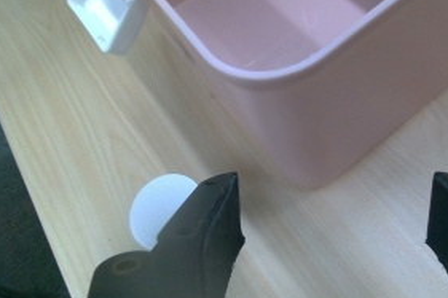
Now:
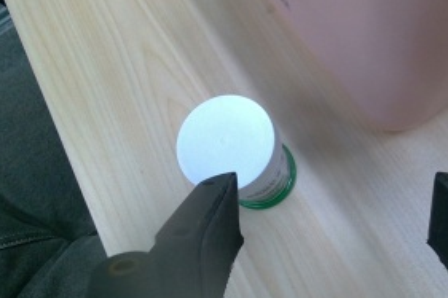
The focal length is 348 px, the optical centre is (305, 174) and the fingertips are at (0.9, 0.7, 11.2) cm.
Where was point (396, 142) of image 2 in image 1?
[318, 195]
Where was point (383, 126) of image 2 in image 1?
[307, 183]
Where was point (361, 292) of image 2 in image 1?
out of view
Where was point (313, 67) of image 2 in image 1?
[248, 139]
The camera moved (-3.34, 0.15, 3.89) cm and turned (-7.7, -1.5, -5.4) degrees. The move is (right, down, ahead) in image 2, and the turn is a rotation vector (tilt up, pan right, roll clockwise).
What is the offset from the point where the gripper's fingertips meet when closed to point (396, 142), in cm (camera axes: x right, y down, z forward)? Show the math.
Same point in image 1: (318, 195)
Lens distortion: small
Without the rotation = (318, 195) rotated by (7.7, 1.5, 5.4) degrees = (327, 150)
Disparity in x = 327 - 396 = -69 px
Pixels from centre = 327 - 305 = 22 px
Depth = (focal length * move right - pixels from centre * move ahead) / disparity = (348 * (-3.34) - 22 * 3.89) / (-69) = (-1162.32 - 85.58) / (-69) = -1247.9 / (-69) = 18.1 cm
Right of the camera = (x - centre x) * depth / focal length = (396 - 305) * 18.1 / 348 = 4.7 cm
Down from the camera = (y - centre y) * depth / focal length = (142 - 174) * 18.1 / 348 = -1.7 cm
Offset = (right, down, depth) - fingertips = (4.7, -1.7, 18.1) - (0.9, 0.7, 11.2) = (3.8, -2.4, 6.9) cm
Between the fingers? no
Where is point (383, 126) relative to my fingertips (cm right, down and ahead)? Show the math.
Same point in image 1: (307, 183)
Lens distortion: small
Without the rotation = (307, 183) rotated by (7.7, 1.5, 5.4) degrees = (318, 137)
Disparity in x = 318 - 383 = -65 px
Pixels from centre = 318 - 305 = 13 px
Depth = (focal length * move right - pixels from centre * move ahead) / disparity = (348 * (-3.34) - 13 * 3.89) / (-65) = (-1162.32 - 50.57) / (-65) = -1212.89 / (-65) = 18.7 cm
Right of the camera = (x - centre x) * depth / focal length = (383 - 305) * 18.7 / 348 = 4.2 cm
Down from the camera = (y - centre y) * depth / focal length = (126 - 174) * 18.7 / 348 = -2.6 cm
Offset = (right, down, depth) - fingertips = (4.2, -2.6, 18.7) - (0.9, 0.7, 11.2) = (3.3, -3.3, 7.5) cm
Between the fingers? no
